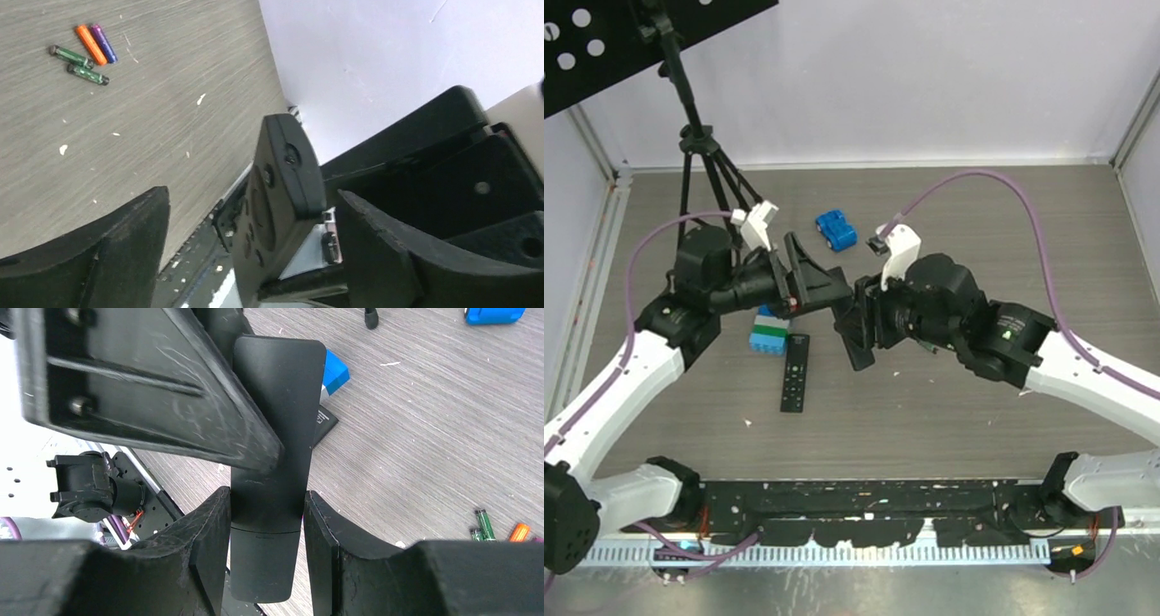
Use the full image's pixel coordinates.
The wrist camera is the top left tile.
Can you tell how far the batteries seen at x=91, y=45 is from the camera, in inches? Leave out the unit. 14.3
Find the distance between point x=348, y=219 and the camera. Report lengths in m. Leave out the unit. 0.119
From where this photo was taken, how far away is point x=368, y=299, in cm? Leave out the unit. 9.8
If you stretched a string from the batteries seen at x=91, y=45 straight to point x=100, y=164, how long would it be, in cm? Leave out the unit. 12.3
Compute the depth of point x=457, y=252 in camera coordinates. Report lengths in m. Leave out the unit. 0.078
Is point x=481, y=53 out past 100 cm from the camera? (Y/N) N.
